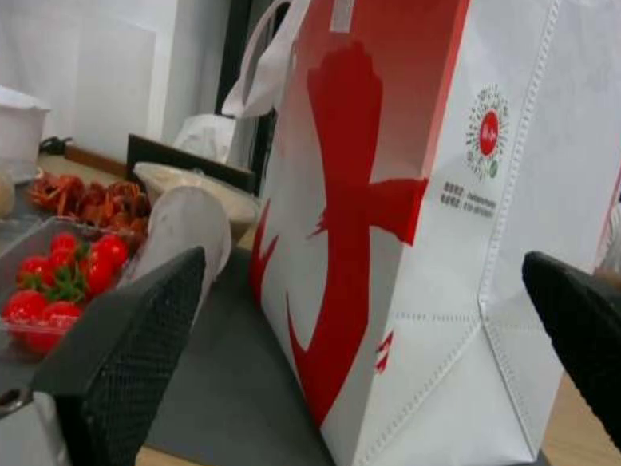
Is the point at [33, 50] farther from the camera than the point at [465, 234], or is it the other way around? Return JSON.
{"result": "point at [33, 50]"}
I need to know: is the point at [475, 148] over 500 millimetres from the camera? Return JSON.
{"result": false}
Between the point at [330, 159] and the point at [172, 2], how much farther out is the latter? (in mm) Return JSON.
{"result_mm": 520}
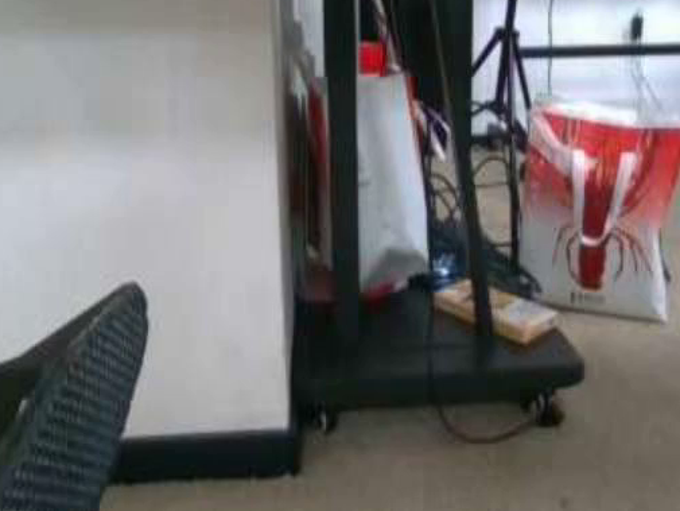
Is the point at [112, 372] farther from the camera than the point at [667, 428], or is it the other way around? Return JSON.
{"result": "point at [667, 428]"}
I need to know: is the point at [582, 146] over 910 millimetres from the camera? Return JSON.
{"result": true}
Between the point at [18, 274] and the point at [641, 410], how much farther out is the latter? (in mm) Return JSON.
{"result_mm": 178}
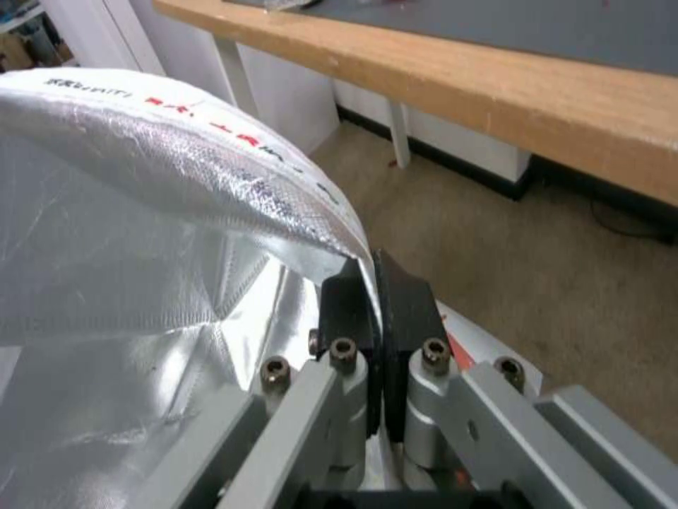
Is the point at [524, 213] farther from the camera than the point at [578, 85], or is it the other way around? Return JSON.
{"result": "point at [524, 213]"}
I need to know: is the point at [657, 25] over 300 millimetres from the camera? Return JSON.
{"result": false}
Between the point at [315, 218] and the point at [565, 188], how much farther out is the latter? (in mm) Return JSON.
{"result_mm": 947}
